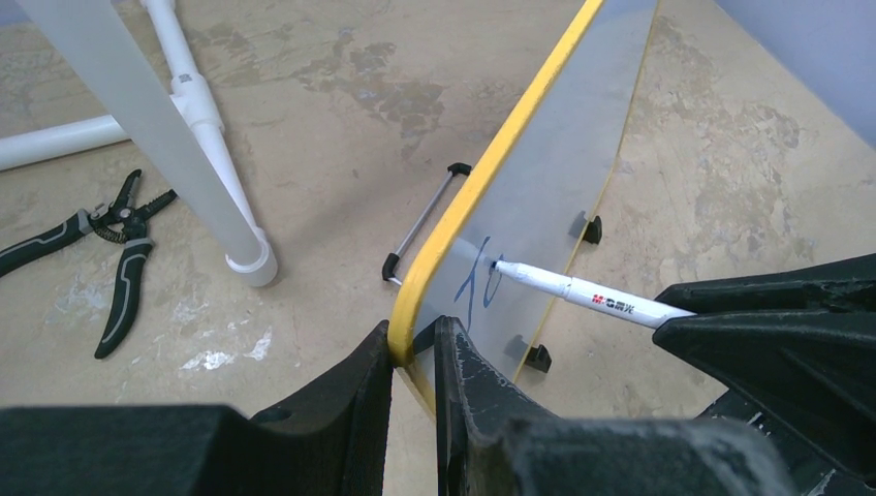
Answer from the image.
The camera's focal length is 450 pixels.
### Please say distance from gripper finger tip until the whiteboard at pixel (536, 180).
0.084 m away.

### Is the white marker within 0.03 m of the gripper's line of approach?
No.

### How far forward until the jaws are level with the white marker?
0.014 m in the pointing direction.

